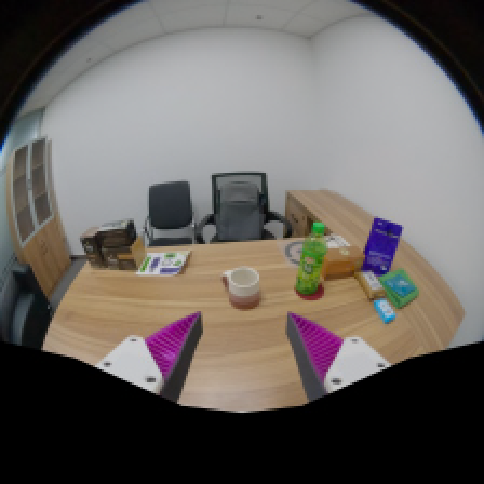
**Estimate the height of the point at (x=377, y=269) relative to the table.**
2.5 centimeters

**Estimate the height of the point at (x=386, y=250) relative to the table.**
9.5 centimeters

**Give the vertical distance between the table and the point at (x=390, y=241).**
12.9 centimeters

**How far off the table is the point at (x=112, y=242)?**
11.7 centimeters

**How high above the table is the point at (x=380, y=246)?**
10.2 centimeters

